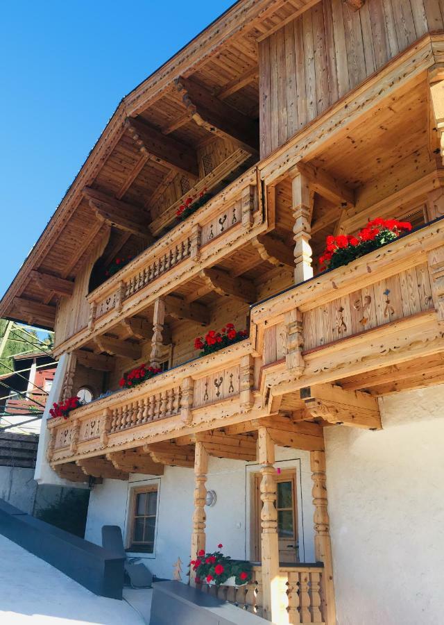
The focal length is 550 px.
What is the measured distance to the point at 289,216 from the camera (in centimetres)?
928

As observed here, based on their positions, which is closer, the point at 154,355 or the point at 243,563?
the point at 243,563

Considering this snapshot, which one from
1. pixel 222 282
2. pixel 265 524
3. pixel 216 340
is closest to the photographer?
pixel 265 524

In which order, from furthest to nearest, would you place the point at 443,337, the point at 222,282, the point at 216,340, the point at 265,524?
the point at 222,282, the point at 216,340, the point at 265,524, the point at 443,337

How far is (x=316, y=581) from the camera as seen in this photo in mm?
7781

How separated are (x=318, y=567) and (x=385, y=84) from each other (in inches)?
261

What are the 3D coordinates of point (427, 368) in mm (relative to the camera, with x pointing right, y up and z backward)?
(2482, -676, -6699)

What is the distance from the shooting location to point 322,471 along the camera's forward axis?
859 cm

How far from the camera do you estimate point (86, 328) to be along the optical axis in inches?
571

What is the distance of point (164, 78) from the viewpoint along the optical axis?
10.8 meters

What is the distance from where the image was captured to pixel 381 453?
7.95m

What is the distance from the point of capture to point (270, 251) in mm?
9531

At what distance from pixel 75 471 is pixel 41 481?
35.4 inches

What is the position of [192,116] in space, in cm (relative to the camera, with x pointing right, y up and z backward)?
(-56, 374, -1056)

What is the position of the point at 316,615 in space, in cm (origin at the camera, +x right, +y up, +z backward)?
(130, -414, -757)

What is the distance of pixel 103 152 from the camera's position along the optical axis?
43.2 feet

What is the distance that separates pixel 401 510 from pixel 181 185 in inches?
381

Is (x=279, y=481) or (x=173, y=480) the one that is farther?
(x=173, y=480)

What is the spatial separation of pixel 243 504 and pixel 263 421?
298 cm

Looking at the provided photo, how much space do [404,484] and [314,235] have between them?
4685 millimetres

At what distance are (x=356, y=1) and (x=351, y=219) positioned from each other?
3075 mm

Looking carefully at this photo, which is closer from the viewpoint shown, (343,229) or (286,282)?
(343,229)

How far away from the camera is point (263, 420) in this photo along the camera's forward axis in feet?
26.6
